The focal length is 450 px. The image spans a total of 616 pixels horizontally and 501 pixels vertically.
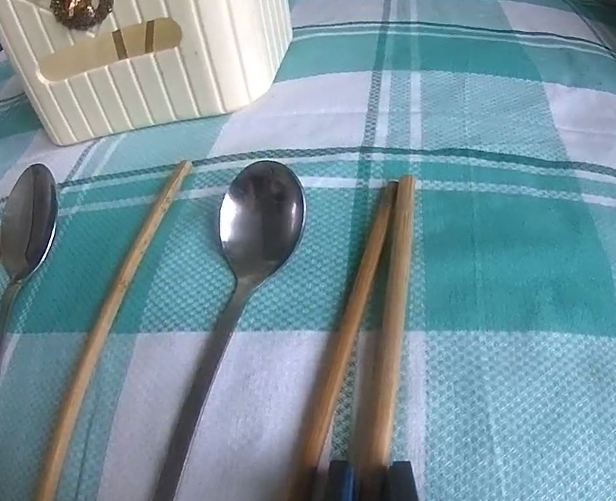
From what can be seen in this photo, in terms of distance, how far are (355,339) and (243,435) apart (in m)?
0.047

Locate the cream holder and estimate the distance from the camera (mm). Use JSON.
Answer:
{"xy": [153, 43], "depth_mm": 215}

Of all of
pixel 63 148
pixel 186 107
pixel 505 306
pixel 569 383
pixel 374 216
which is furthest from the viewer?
pixel 63 148

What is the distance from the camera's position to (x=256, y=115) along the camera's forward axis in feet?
0.801

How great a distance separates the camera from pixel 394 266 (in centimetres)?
15.9

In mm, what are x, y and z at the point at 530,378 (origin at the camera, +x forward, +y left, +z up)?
(126, -70, -38)

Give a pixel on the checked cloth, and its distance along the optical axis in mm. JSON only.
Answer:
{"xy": [560, 360], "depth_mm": 128}

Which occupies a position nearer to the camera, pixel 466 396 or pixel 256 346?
pixel 466 396

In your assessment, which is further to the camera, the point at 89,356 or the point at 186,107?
the point at 186,107

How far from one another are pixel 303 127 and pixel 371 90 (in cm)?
4.9

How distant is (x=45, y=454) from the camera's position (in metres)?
0.132

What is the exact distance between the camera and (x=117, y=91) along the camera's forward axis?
239 mm

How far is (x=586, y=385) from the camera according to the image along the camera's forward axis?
121 millimetres

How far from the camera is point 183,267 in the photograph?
0.178m

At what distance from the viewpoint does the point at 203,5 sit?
7.88 inches

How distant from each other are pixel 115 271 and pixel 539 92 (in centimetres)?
24.5

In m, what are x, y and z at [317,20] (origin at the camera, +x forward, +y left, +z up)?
(0.333, -0.002, 0.187)

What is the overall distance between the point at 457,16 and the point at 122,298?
31.7 cm

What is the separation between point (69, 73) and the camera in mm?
229

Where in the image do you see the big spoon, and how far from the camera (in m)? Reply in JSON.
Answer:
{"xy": [257, 242], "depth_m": 0.167}
